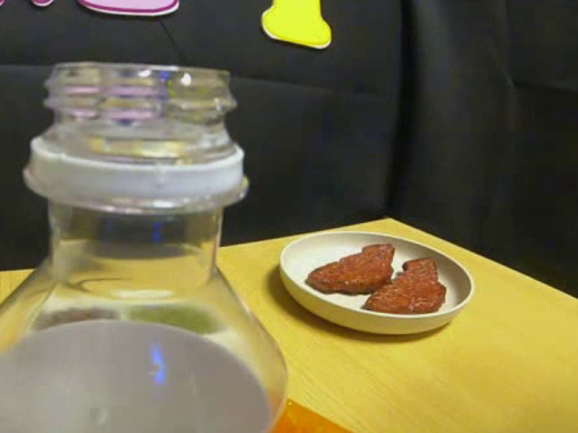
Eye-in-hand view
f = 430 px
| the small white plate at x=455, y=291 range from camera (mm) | 416 |
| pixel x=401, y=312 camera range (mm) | 368 |
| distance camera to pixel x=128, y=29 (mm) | 496 |
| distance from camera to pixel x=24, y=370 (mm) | 61 |
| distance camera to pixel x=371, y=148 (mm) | 923 |
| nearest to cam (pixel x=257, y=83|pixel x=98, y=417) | pixel x=98, y=417 |
